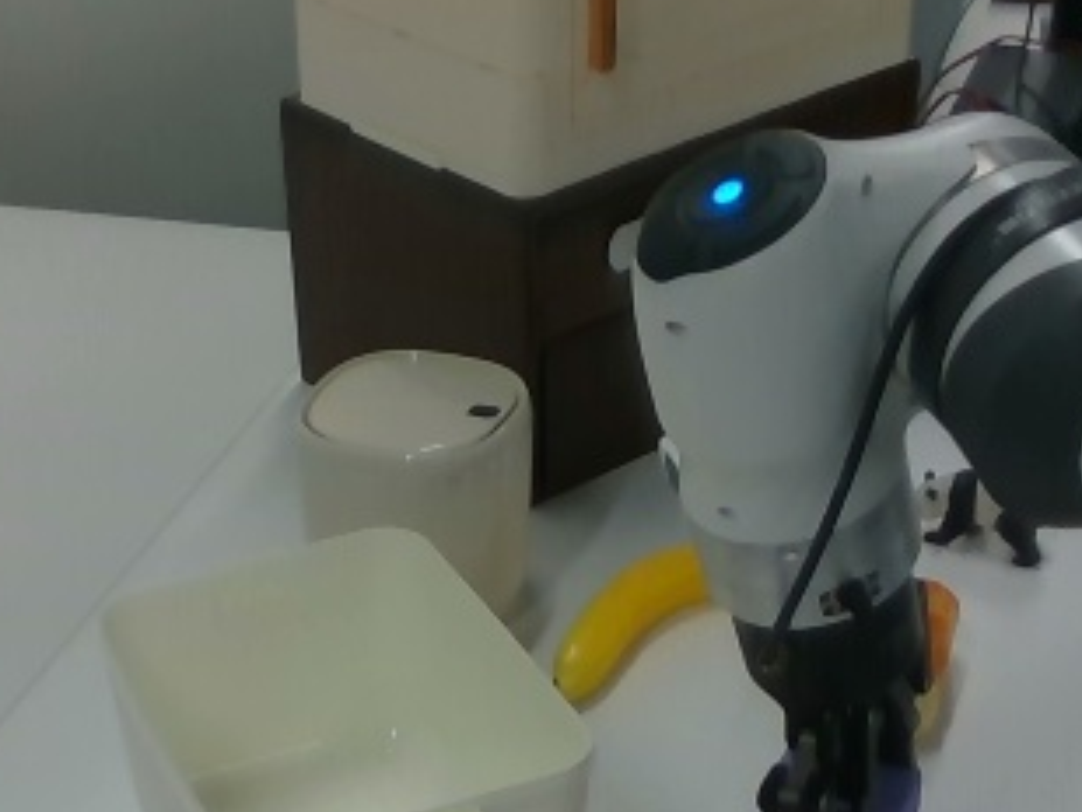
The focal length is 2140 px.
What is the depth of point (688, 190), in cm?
75.1
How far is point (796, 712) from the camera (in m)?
0.884
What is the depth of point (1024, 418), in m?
0.701
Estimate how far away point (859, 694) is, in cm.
87.0
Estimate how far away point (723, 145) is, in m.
0.758
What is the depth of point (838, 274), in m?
0.736
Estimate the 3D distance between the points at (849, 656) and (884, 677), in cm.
2.3
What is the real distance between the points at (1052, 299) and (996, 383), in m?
0.032
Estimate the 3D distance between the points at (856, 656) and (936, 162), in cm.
19.9
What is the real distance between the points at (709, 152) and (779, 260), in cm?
6.2
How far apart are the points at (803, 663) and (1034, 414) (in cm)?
18.4
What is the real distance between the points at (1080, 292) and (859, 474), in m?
0.120
